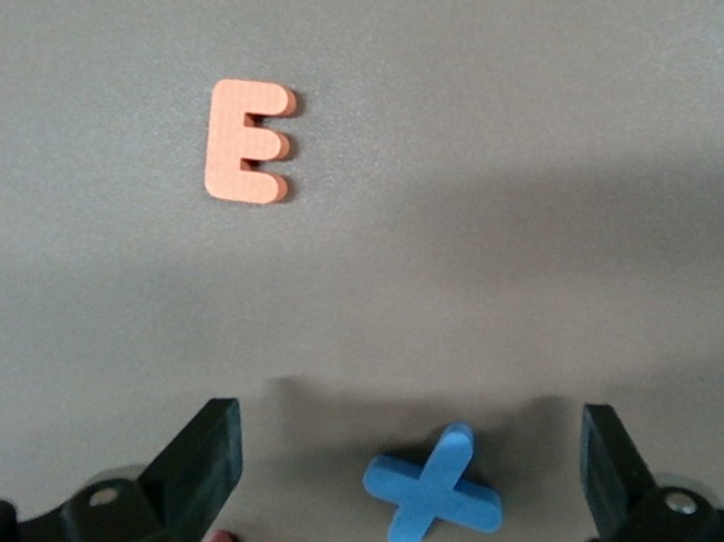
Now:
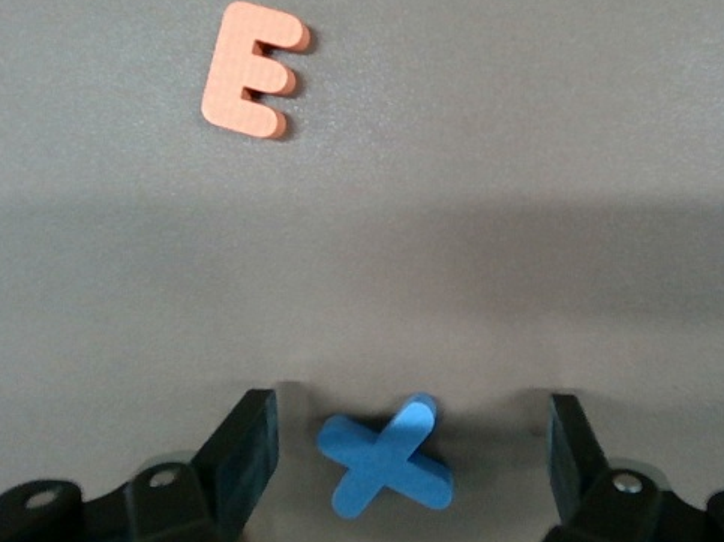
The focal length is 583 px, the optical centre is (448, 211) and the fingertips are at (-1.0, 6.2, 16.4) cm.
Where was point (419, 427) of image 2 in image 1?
[459, 456]
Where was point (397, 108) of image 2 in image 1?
[389, 154]
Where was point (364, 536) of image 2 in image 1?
out of view
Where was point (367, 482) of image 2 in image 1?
[419, 516]
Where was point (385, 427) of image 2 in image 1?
[427, 461]
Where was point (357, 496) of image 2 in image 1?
[411, 531]
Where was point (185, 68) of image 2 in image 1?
[184, 148]
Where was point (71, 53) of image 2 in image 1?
[76, 152]
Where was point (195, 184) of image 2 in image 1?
[210, 256]
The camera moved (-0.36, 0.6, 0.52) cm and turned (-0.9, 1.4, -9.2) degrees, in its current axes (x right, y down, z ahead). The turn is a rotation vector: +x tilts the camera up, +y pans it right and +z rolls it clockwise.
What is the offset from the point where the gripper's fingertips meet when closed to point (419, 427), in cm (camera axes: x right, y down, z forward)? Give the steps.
Same point in image 1: (459, 456)
Lens distortion: small
Without the rotation = (459, 456) rotated by (0.9, -1.4, 9.2) degrees = (406, 443)
Parallax in y = 443 - 427 = 16 px
Pixels from centre = 443 - 211 = 232 px
Depth = (focal length * move down - pixels from centre * move ahead) / parallax = (583 * 0.6 - 232 * 0.52) / 16 = (349.8 - 120.64) / 16 = 229.16 / 16 = 14.3 cm
Right of the camera = (x - centre x) * depth / focal length = (419 - 448) * 14.3 / 583 = -0.7 cm
Down from the camera = (y - centre y) * depth / focal length = (427 - 211) * 14.3 / 583 = 5.3 cm
Offset = (right, down, depth) - fingertips = (-0.7, 5.3, 14.3) - (-1.0, 6.2, 16.4) = (0.3, -0.9, -2.1) cm
Is that point where the fingertips would close? maybe
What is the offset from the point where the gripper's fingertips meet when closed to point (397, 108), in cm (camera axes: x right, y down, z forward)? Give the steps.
Same point in image 1: (389, 154)
Lens distortion: small
Without the rotation = (389, 154) rotated by (0.9, -1.4, 9.2) degrees = (385, 135)
Parallax in y = 135 - 108 = 27 px
Pixels from centre = 135 - 211 = -76 px
Depth = (focal length * move down - pixels from centre * move ahead) / parallax = (583 * 0.6 - (-76) * 0.52) / 27 = (349.8 - (-39.52)) / 27 = 389.32 / 27 = 14.4 cm
Right of the camera = (x - centre x) * depth / focal length = (397 - 448) * 14.4 / 583 = -1.3 cm
Down from the camera = (y - centre y) * depth / focal length = (108 - 211) * 14.4 / 583 = -2.5 cm
Offset = (right, down, depth) - fingertips = (-1.3, -2.5, 14.4) - (-1.0, 6.2, 16.4) = (-0.3, -8.7, -2.0) cm
Is that point where the fingertips would close? no
